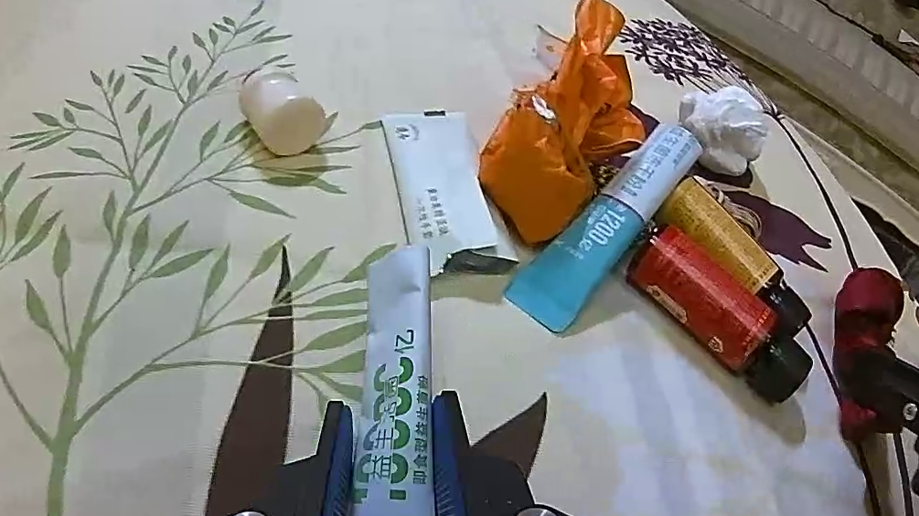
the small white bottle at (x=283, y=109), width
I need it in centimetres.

2.3 centimetres.

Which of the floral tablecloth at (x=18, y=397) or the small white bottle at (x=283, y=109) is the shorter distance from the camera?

The floral tablecloth.

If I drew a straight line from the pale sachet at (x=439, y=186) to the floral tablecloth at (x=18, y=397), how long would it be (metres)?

0.151 metres.

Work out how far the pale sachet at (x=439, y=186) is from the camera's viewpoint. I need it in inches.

7.5 inches.

